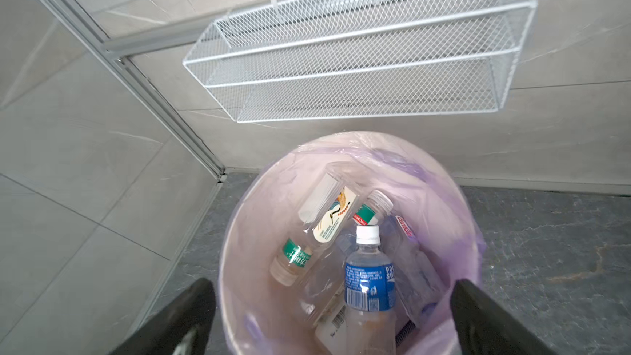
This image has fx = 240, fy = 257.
Is the straight-line distance from the robot's fingertips to the blue label more than 500 mm? Answer in JSON.
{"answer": false}
Assume the gripper stays where it is. Does the white cap located at (367, 231) need to move right to align with it? Answer in JSON.
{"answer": false}
do the fingertips undershoot the white cap located at (367, 231) when the gripper goes 300 mm forward? Answer in JSON.
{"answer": false}
